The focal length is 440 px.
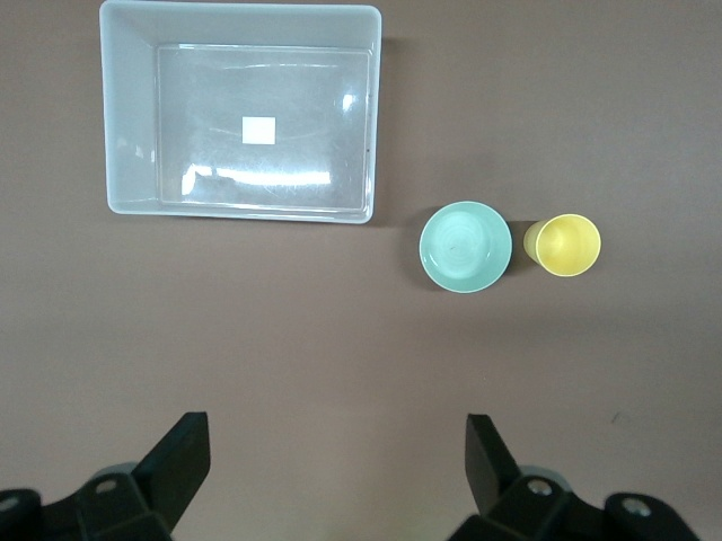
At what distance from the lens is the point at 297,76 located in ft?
1.937

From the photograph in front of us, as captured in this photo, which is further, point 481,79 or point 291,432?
point 291,432

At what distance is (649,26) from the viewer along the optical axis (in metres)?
0.562

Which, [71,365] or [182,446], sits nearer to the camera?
[182,446]

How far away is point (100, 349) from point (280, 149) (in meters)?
0.408

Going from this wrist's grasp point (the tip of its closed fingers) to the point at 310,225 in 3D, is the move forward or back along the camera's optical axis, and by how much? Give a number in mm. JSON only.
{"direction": "forward", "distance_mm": 455}

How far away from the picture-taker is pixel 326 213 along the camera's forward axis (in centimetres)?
61.6

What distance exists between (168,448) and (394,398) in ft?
1.814

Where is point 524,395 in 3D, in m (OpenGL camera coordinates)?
(0.235, -0.177, -0.642)

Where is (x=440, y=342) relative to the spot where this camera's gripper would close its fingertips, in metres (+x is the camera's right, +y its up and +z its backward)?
(0.121, -0.035, -0.472)

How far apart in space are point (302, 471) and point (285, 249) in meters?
0.345

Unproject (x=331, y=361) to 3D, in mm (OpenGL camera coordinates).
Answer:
(-49, -127, -647)

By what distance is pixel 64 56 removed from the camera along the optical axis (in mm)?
598

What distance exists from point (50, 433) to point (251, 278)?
0.415m

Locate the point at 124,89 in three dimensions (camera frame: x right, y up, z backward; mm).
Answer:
(-302, 234, -545)

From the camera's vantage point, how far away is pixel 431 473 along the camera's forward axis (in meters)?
0.666

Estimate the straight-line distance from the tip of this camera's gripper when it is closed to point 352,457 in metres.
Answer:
0.548

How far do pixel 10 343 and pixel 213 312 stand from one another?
0.324 metres

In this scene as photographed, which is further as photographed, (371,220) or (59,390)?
(59,390)

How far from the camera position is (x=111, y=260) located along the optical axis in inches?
25.11

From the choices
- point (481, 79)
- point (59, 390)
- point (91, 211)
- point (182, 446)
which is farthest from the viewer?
point (59, 390)

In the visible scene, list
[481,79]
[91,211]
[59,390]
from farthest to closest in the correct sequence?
[59,390]
[91,211]
[481,79]

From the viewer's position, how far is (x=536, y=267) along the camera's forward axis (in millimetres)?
616

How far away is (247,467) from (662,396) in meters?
0.632

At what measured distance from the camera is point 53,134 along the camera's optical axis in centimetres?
61.5

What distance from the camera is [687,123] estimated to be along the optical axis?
577 millimetres

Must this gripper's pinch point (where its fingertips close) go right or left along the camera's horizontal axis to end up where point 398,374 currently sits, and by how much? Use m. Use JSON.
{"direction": "right", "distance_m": 0.061}
